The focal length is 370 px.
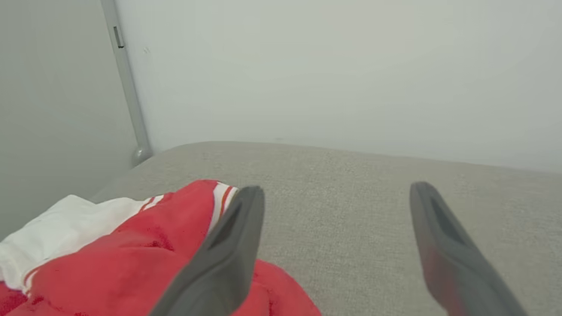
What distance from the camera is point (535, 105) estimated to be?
525mm

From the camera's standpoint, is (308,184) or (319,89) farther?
(319,89)

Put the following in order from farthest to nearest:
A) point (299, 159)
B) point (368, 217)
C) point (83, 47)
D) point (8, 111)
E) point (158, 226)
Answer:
point (83, 47), point (8, 111), point (299, 159), point (368, 217), point (158, 226)

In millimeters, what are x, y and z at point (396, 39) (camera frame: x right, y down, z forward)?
(176, -184, 557)

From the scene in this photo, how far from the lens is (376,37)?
56.6 cm

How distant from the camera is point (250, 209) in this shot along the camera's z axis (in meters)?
0.10

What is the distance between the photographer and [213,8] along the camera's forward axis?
0.63m

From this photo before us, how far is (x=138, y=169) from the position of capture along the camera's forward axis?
1.598 ft

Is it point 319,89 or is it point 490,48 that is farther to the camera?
point 319,89

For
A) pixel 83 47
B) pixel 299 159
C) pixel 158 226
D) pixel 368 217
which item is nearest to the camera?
pixel 158 226

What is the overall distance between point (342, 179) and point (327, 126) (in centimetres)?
26.2

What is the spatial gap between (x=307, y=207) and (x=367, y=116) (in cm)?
31.6

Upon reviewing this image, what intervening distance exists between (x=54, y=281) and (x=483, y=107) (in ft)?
1.90

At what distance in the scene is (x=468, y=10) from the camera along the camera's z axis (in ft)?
1.66

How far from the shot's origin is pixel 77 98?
2.102 feet

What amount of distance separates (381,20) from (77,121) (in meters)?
0.50

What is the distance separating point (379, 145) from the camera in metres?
0.64

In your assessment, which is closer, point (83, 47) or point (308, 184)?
point (308, 184)

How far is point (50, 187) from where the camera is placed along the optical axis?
61.4 cm

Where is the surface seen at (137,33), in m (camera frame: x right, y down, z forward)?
(-0.242, -0.213, 0.696)

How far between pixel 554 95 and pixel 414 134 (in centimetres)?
22.6

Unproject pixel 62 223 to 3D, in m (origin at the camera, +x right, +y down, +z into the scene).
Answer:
(-0.165, 0.050, 0.314)

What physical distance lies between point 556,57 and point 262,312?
0.56 m
